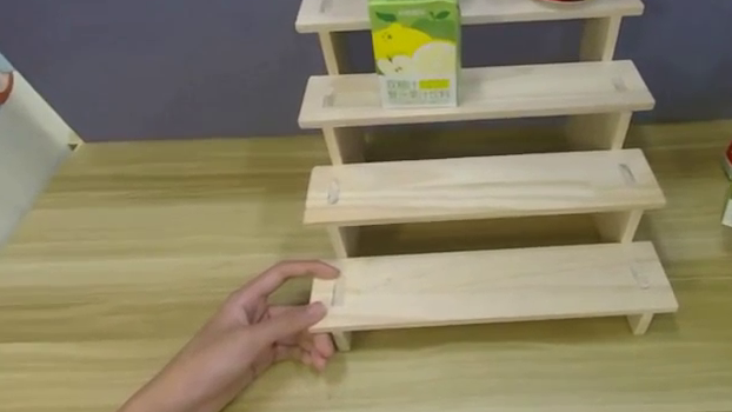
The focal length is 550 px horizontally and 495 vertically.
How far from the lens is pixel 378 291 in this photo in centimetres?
47.4

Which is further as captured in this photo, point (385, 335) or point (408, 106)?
point (385, 335)

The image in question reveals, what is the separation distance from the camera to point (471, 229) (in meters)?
0.565

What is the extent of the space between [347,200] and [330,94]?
0.338ft

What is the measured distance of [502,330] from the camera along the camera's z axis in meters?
0.483

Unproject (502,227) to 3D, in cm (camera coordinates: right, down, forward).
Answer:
(14.0, 2.6, 56.6)

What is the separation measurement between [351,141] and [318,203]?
21.6 centimetres

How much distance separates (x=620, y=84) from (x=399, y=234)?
26.7 cm

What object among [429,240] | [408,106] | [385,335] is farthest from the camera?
[429,240]

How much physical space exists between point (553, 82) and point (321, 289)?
275mm

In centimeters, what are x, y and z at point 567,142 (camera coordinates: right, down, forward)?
(23.2, -8.0, 61.1)

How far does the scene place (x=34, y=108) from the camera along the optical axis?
26.48 inches

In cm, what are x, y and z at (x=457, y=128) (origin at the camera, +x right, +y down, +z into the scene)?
(10.6, -9.9, 62.8)

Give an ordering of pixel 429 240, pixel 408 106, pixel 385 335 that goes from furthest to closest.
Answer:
pixel 429 240 → pixel 385 335 → pixel 408 106

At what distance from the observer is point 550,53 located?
1.743ft

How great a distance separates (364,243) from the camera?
0.574m

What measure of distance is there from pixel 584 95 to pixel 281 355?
349 millimetres

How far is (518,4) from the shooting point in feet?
1.447

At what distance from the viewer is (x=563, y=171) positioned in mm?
459

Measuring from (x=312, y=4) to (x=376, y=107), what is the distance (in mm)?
118

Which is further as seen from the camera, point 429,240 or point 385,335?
point 429,240

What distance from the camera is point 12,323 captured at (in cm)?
56.3
